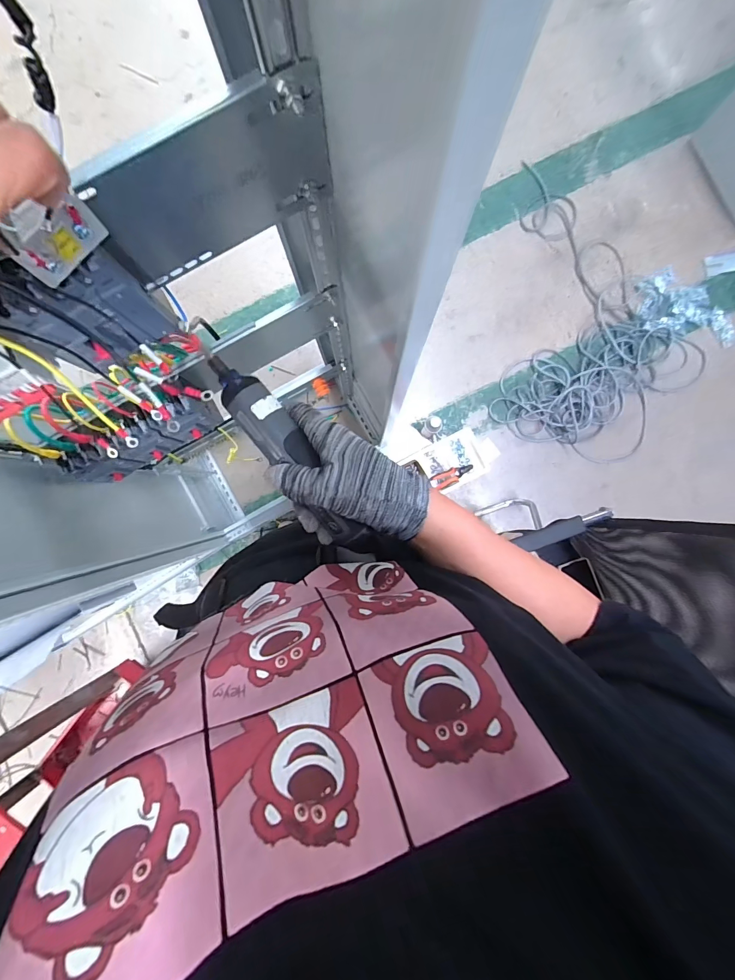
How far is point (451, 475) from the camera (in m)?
1.29
